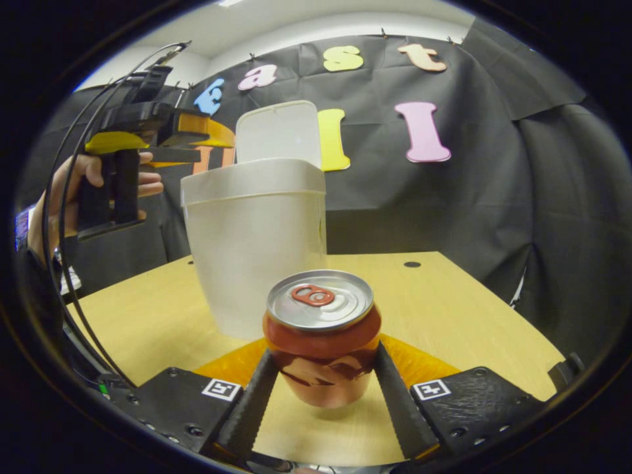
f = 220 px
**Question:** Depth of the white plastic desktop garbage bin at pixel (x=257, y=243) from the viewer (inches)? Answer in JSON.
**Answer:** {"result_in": 10.4}

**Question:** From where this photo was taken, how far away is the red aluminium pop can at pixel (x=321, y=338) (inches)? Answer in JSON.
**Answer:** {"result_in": 3.5}

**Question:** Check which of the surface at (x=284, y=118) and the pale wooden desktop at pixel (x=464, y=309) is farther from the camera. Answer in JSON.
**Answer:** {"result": "surface at (x=284, y=118)"}

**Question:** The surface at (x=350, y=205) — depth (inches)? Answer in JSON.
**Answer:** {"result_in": 28.9}

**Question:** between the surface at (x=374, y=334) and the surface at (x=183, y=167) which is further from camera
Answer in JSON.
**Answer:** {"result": "surface at (x=183, y=167)"}

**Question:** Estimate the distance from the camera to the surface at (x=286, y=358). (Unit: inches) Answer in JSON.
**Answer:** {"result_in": 3.7}

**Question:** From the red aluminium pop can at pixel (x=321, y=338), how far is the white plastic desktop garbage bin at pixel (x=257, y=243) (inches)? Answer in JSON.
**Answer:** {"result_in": 7.8}

